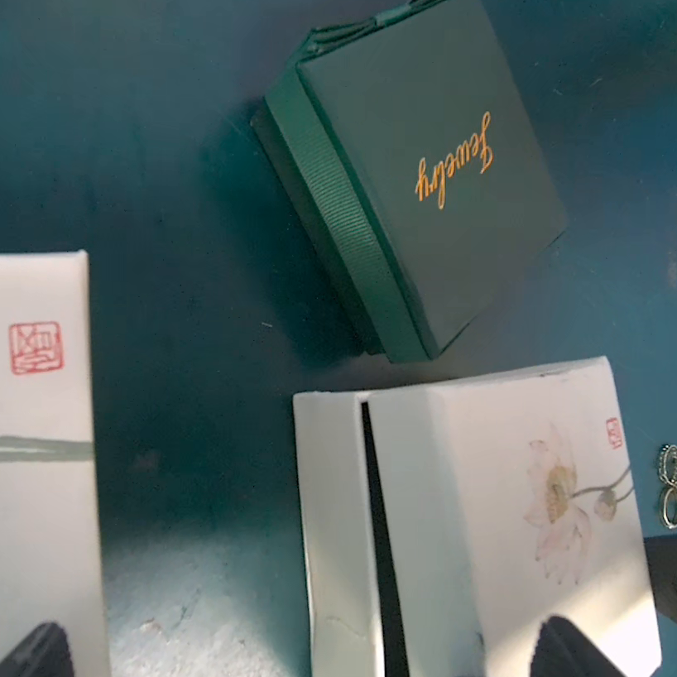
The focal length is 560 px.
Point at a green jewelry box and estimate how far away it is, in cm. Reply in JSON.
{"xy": [391, 127], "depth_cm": 15.4}
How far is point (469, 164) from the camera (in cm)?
16.9
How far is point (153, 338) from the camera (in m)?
0.15
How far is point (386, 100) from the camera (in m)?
0.15
